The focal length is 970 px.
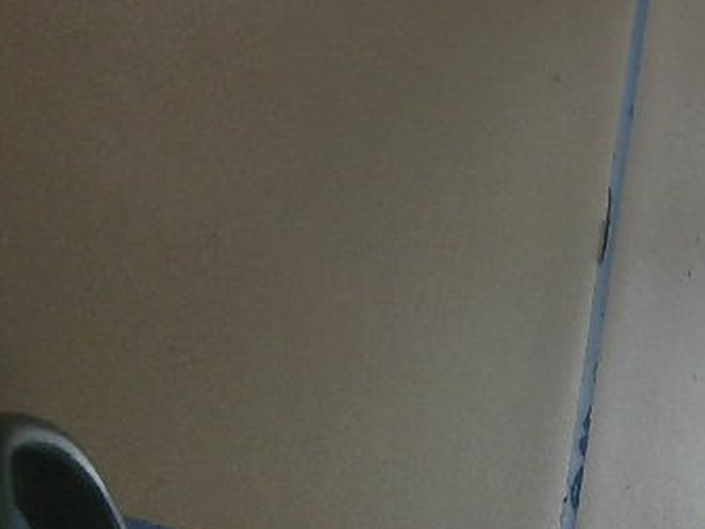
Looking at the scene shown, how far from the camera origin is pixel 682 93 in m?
0.488

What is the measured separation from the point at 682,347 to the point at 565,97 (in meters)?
0.139

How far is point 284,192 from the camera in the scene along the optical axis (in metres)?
0.309

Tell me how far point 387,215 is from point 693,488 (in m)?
0.234

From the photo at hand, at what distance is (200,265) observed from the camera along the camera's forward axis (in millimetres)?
285

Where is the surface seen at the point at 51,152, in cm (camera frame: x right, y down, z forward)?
(-7.9, -2.9, 25.7)

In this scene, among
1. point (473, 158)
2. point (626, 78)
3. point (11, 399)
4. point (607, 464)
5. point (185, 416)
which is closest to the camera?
point (11, 399)

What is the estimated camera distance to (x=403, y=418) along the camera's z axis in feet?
1.101

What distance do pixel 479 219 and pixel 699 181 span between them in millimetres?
175

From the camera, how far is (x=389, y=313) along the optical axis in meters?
0.335

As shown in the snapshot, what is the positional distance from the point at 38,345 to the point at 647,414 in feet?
0.963

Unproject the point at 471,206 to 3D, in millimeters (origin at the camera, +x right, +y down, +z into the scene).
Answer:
(45, -22, 370)

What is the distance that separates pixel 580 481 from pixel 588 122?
15.5 centimetres

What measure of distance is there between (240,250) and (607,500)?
215 millimetres

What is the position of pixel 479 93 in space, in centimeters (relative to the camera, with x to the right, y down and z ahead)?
(4.9, -6.6, 38.0)

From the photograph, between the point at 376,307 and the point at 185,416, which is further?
the point at 376,307

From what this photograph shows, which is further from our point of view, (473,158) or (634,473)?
(634,473)

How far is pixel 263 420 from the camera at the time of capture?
0.968ft

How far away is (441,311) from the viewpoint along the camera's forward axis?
1.161ft

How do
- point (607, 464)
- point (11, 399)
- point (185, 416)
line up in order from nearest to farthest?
point (11, 399) < point (185, 416) < point (607, 464)

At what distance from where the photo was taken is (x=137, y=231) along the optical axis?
27.2 cm

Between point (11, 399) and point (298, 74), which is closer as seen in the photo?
point (11, 399)

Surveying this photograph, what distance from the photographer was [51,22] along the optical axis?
0.261 metres
